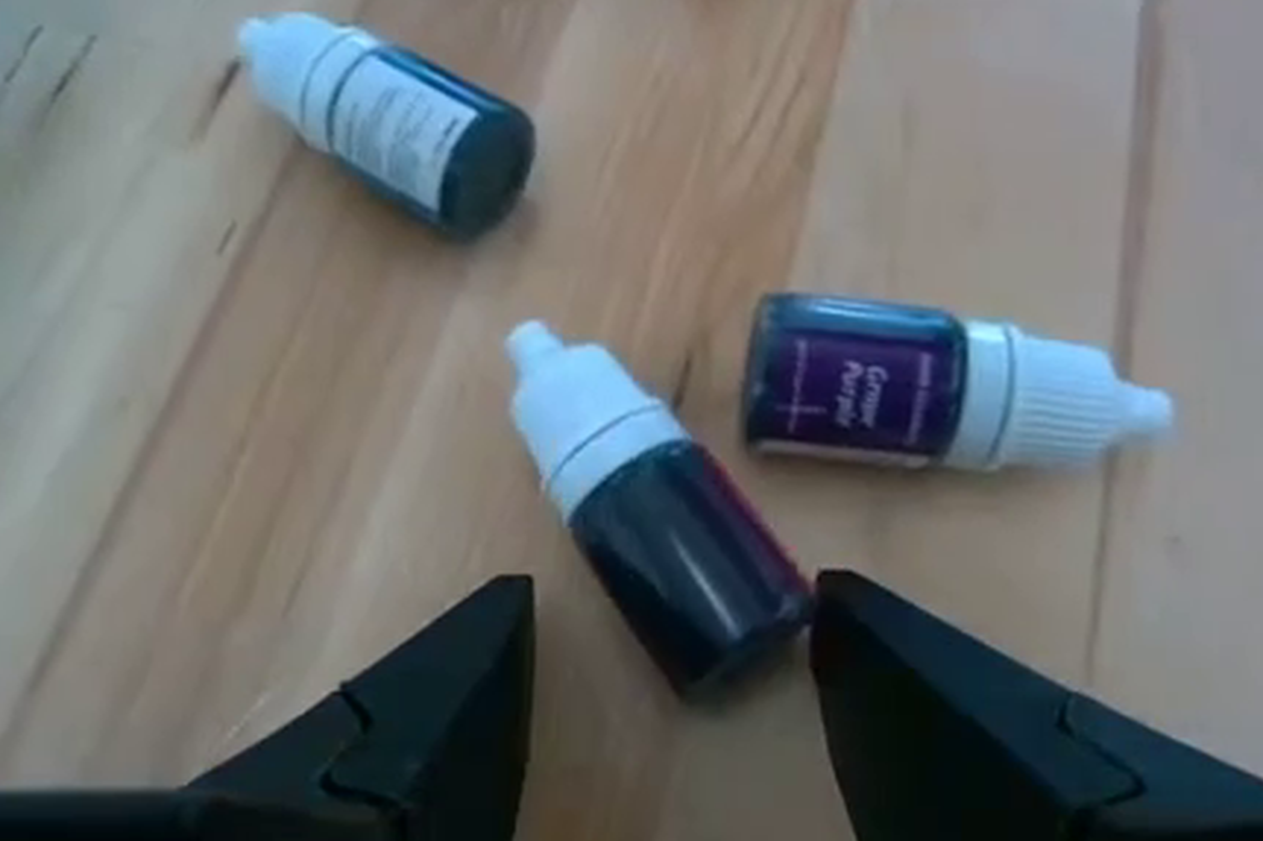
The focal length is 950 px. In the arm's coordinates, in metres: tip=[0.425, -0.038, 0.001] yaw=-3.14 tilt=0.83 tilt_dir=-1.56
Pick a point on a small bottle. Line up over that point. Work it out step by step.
Small bottle: at (405, 121)
Where the gripper would land: (679, 620)
Error right in the image ≈ -0.034 m
Error up in the image ≈ 0.062 m
Image right, in the arm's axes = (cos(yaw), sin(yaw)) = (cos(-3.14), sin(-3.14)) = (-1.000, -0.002)
Image up, in the arm's axes = (-sin(yaw), cos(yaw)) = (0.002, -1.000)
Move = error right × image right + error up × image up = -0.034 × (-1.000, -0.002) + 0.062 × (0.002, -1.000) = (0.034, -0.062) m
Goal = tip + move = (0.425, -0.038) + (0.034, -0.062) = (0.459, -0.100) m
Distance to move = √(0.034² + (-0.062)²) = 0.071 m
Lined up before the move (within 0.02 m)? 0.071 ≥ 0.02, so no
